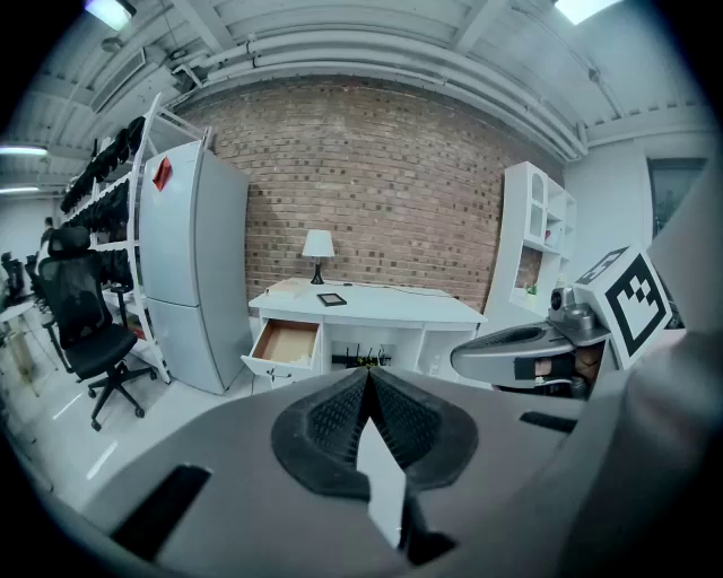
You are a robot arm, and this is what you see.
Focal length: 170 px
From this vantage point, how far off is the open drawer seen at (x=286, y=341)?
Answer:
84.9 cm
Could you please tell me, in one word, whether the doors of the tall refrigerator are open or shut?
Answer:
Shut
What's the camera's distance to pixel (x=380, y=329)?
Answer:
132.3 cm
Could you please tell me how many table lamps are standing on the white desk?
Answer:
There is one table lamp on the white desk.
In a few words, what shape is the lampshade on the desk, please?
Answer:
A tapered cone, narrower at the top
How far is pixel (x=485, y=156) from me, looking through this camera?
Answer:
114.2 cm
